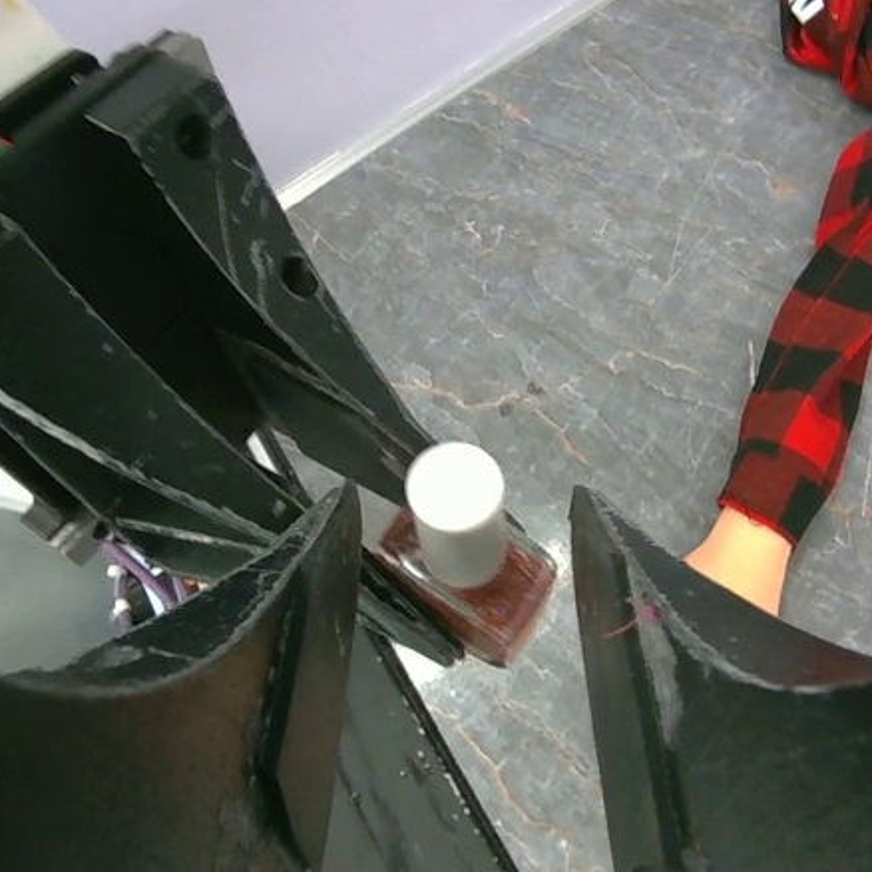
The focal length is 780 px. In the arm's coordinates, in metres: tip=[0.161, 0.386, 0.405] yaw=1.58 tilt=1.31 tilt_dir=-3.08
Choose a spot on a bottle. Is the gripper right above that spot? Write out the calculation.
Bottle: pixel (476, 572)
Going straight down, the gripper lands at: (466, 504)
Gap right in the image ≈ 0.002 m
Gap up in the image ≈ -0.013 m
Image right, in the arm's axes = (cos(yaw), sin(yaw)) = (cos(1.58), sin(1.58)) = (-0.009, 1.000)
Image up, in the arm's axes = (-sin(yaw), cos(yaw)) = (-1.000, -0.009)
Move = gap right × image right + gap up × image up = 0.002 × (-0.009, 1.000) + (-0.013) × (-1.000, -0.009) = (0.013, 0.002) m
Target = tip + move = (0.161, 0.386) + (0.013, 0.002) = (0.174, 0.388) m
Length of the move = √(0.013² + 0.002²) = 0.013 m
Lined up (within 0.02 m)? 0.013 < 0.02, so yes
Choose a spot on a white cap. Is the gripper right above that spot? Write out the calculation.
White cap: pixel (454, 488)
Going straight down, the gripper lands at: (466, 504)
Gap right in the image ≈ 0.003 m
Gap up in the image ≈ -0.005 m, ignoring height (the point only appears above the landing spot because of the viewpoint)
Image right, in the arm's axes = (cos(yaw), sin(yaw)) = (cos(1.58), sin(1.58)) = (-0.009, 1.000)
Image up, in the arm's axes = (-sin(yaw), cos(yaw)) = (-1.000, -0.009)
Move = gap right × image right + gap up × image up = 0.003 × (-0.009, 1.000) + (-0.005) × (-1.000, -0.009) = (0.005, 0.003) m
Target = tip + move = (0.161, 0.386) + (0.005, 0.003) = (0.166, 0.389) m
Length of the move = √(0.005² + 0.003²) = 0.006 m
Lined up (within 0.02 m)? 0.006 < 0.02, so yes
